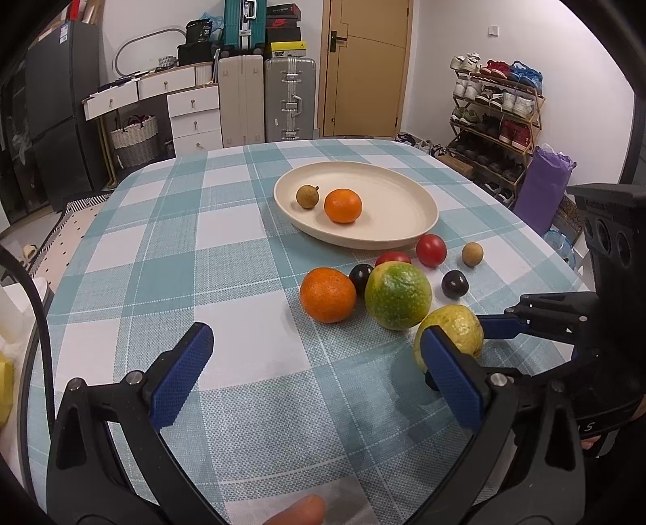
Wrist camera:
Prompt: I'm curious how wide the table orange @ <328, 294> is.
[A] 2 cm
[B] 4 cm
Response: B

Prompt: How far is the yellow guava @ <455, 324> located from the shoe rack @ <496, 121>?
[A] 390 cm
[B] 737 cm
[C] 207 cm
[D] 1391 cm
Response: C

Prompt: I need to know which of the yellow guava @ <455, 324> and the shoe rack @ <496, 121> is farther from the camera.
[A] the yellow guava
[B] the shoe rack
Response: B

